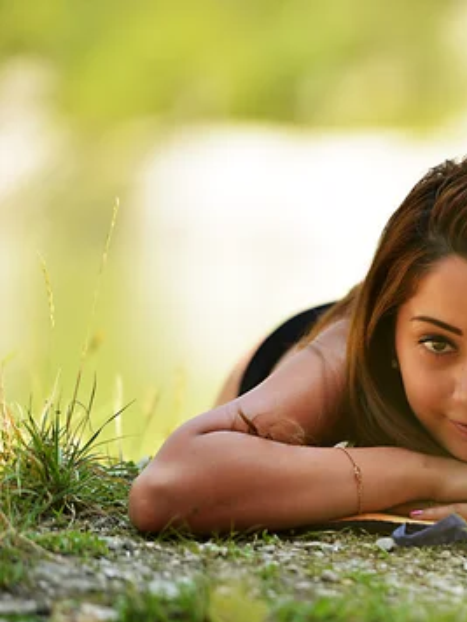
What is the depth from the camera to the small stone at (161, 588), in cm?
585.2
